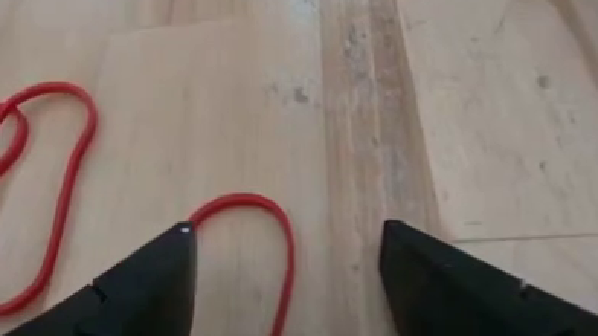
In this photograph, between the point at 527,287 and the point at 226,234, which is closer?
the point at 527,287

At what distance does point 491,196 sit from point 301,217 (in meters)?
0.044

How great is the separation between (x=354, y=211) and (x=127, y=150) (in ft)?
0.211

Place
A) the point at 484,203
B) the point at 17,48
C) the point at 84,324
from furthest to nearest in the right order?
the point at 17,48, the point at 484,203, the point at 84,324

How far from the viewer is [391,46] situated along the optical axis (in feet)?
0.473

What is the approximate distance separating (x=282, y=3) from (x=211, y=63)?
0.031 m

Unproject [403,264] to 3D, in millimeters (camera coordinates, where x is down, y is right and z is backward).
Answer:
(18, 19, -96)

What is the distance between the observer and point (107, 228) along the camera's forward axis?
0.122m

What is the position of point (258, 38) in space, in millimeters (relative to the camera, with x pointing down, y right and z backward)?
(-40, -13, -151)

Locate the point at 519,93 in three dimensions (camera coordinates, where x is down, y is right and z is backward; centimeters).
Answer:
(-1.9, 5.6, -13.3)

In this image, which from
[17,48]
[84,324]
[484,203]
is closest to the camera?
[84,324]

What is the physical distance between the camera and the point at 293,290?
11.1cm

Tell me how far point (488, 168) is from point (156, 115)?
0.291 feet

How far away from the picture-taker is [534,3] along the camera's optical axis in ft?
0.484

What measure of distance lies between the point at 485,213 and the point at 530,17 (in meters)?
0.063

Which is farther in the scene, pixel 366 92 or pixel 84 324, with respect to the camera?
pixel 366 92

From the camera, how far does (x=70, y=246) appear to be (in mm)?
120

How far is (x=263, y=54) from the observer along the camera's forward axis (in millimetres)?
147

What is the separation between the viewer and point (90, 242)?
12.1cm

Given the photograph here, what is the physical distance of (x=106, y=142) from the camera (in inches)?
5.35

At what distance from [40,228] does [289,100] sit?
75 millimetres

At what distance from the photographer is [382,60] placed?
14.2 cm
